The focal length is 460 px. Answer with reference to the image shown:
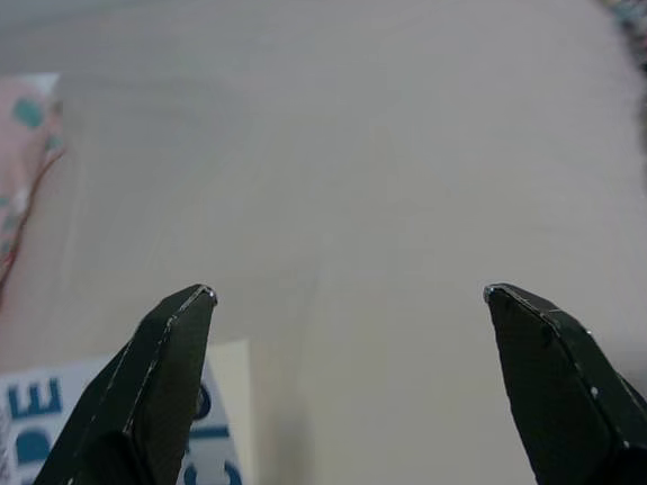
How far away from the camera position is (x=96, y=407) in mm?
68

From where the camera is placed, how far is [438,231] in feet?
1.394

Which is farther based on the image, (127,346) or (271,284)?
(271,284)

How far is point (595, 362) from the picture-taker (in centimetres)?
7.6

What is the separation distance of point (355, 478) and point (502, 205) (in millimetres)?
276

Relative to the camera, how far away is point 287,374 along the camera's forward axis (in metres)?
0.358

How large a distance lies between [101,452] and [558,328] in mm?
77

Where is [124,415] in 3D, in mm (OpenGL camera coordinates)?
(-29, -25, -66)

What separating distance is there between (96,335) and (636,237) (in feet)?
1.577

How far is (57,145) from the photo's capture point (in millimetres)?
582

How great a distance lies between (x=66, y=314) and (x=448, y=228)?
364mm

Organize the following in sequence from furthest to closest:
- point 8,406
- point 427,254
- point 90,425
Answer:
point 427,254
point 8,406
point 90,425

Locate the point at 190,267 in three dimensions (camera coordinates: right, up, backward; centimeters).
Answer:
(-12.6, -2.4, -43.5)

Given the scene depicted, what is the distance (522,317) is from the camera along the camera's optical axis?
9.3 centimetres

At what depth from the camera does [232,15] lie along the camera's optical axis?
0.797m

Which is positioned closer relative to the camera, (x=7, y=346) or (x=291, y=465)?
(x=291, y=465)

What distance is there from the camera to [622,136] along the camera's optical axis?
1.543ft

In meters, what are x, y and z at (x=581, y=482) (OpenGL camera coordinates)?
(0.040, -0.038, -0.071)

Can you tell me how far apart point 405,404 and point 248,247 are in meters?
0.205

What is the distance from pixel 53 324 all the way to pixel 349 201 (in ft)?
0.992

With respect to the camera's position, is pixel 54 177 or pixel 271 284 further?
pixel 54 177

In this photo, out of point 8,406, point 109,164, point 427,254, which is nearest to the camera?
point 8,406

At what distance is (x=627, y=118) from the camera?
486 millimetres
